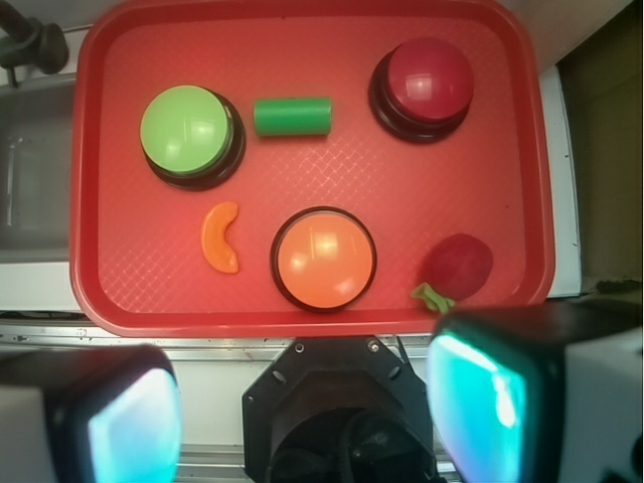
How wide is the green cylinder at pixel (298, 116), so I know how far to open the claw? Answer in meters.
0.029
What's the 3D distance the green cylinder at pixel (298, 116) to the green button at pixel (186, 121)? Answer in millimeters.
89
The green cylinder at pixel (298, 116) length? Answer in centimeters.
6.4
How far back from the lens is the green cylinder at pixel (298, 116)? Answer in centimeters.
27.2
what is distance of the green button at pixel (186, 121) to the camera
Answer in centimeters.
25.6
